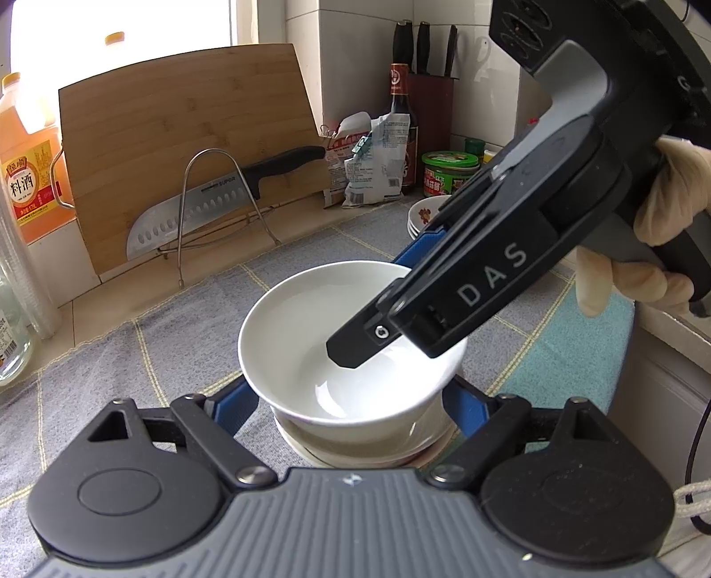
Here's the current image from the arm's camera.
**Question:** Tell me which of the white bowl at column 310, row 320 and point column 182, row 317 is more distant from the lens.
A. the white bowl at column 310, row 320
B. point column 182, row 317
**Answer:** B

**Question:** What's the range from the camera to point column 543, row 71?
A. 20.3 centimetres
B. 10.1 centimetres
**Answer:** B

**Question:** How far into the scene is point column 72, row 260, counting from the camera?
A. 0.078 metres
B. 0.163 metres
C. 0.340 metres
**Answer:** C

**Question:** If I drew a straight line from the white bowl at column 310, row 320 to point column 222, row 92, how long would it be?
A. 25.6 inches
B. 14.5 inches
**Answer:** B

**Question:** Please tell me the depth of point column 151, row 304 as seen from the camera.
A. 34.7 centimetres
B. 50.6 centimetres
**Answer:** A

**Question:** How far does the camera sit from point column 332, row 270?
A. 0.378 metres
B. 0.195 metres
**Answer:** B

